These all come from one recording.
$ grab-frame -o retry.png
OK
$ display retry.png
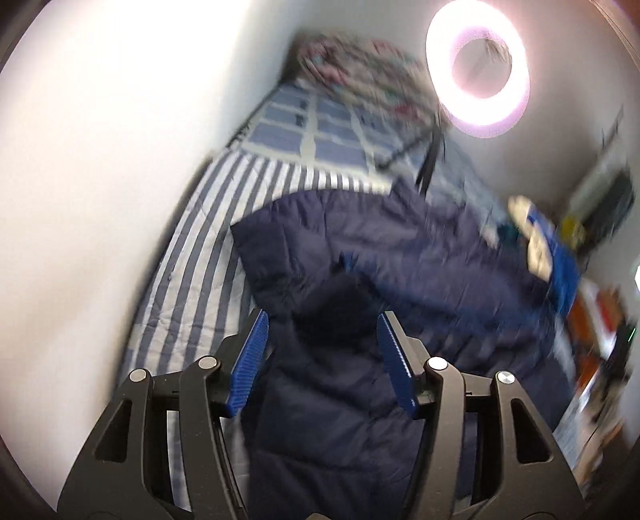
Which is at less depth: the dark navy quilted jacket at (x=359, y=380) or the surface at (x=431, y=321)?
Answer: the dark navy quilted jacket at (x=359, y=380)
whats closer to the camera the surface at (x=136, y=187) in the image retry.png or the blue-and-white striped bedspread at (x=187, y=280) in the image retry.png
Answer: the surface at (x=136, y=187) in the image retry.png
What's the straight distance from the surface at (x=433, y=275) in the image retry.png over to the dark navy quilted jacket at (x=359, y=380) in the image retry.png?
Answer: 206 mm
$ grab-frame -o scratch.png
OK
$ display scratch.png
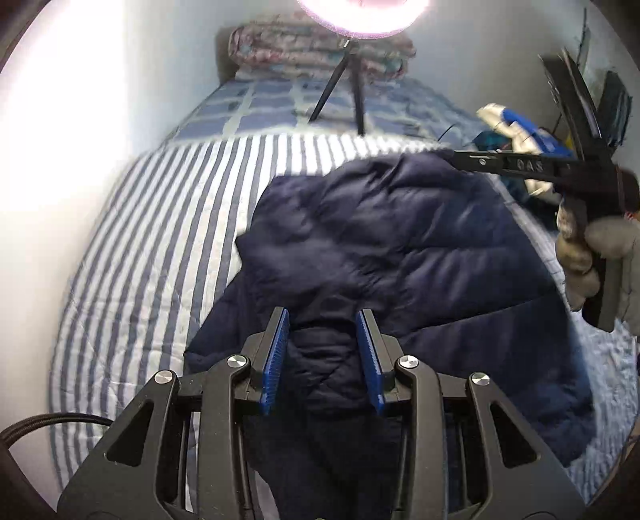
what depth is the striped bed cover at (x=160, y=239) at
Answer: 237 mm
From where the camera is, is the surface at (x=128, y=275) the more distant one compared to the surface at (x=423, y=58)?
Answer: no
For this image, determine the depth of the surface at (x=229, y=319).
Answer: 170 mm
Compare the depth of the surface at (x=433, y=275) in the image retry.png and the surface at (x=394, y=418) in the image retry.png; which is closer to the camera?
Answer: the surface at (x=394, y=418) in the image retry.png
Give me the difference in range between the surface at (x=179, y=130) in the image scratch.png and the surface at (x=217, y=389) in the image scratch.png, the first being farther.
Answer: 385 mm
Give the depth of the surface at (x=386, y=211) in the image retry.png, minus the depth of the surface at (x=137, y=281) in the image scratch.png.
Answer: 184 mm
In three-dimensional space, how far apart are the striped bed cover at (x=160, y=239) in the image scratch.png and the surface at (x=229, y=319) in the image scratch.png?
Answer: 149 mm
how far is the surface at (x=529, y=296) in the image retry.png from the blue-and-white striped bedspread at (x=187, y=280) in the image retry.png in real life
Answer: 628 mm
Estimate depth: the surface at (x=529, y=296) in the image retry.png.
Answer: 399 mm
